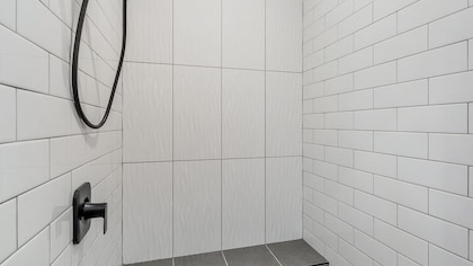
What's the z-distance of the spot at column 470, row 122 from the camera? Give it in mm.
Approximately 1060 millimetres
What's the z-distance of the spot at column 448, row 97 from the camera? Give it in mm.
Approximately 1134 millimetres
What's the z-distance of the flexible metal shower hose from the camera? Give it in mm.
Approximately 977 millimetres
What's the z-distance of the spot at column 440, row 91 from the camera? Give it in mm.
Approximately 1164 millimetres
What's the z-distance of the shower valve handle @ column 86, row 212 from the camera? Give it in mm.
Approximately 1055 millimetres
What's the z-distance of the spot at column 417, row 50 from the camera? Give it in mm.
Approximately 1261 millimetres
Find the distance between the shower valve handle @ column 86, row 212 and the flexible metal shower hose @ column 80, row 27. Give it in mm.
Approximately 566 millimetres
